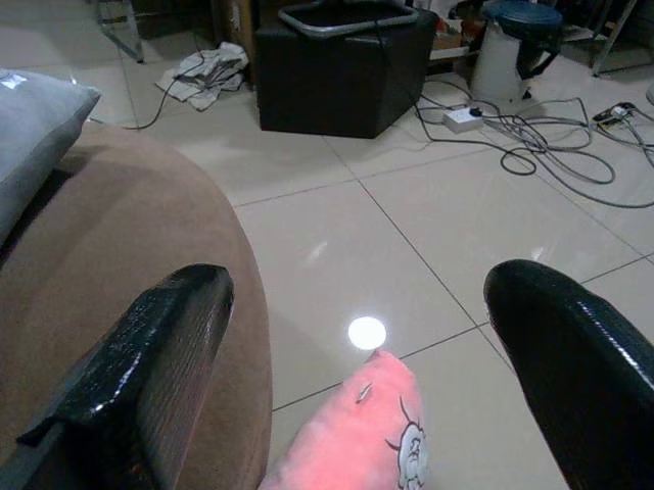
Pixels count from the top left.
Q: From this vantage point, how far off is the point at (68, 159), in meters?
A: 0.526 m.
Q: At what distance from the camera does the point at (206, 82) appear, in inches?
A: 58.9 in.
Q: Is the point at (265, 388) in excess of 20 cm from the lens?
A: Yes.
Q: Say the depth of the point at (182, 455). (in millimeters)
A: 74 mm.
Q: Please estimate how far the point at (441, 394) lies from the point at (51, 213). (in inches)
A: 27.2 in.
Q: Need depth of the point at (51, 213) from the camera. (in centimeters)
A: 44.3 cm.
